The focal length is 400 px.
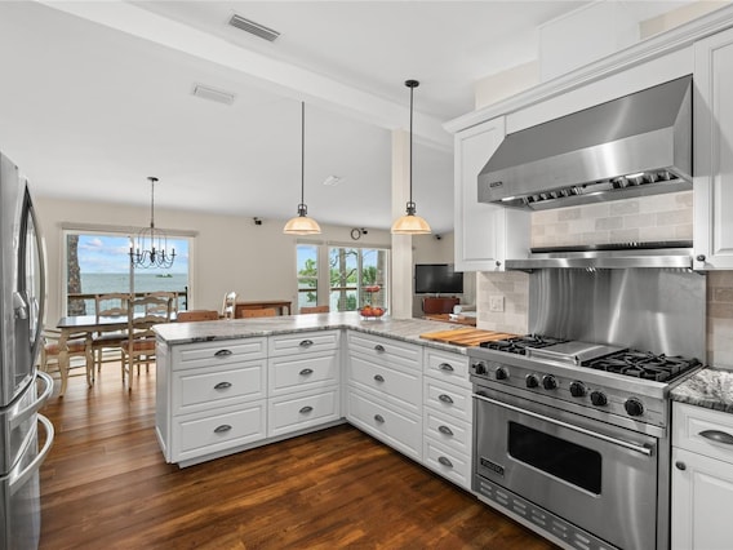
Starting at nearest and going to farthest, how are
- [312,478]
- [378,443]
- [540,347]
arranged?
[540,347]
[312,478]
[378,443]

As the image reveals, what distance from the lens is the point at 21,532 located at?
1.59 metres

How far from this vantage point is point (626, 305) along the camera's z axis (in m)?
2.13

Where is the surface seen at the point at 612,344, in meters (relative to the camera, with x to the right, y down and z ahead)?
(1.36, 0.38, 2.18)

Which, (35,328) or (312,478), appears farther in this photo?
(312,478)

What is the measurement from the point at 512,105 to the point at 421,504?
2406mm

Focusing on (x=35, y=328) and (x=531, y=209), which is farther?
(x=531, y=209)

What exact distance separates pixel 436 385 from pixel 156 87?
3272 mm

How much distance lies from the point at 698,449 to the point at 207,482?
2556mm

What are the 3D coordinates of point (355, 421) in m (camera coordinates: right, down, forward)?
(-0.08, 1.18, 3.25)

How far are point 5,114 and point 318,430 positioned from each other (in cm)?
392

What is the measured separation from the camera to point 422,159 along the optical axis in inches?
211

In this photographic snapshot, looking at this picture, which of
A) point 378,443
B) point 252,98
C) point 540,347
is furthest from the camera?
point 252,98

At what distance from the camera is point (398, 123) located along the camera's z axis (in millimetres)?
3793

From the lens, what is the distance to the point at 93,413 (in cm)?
377

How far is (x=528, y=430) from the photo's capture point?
199 centimetres

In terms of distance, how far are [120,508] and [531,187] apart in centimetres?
282

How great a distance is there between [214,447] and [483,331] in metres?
2.04

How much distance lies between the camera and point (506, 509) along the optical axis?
2.06 meters

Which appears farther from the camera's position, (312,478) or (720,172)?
(312,478)

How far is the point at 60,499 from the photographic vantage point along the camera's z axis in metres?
2.35

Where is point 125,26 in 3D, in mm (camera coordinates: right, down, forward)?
(-1393, -1441, 2379)

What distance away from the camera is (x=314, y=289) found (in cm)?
842
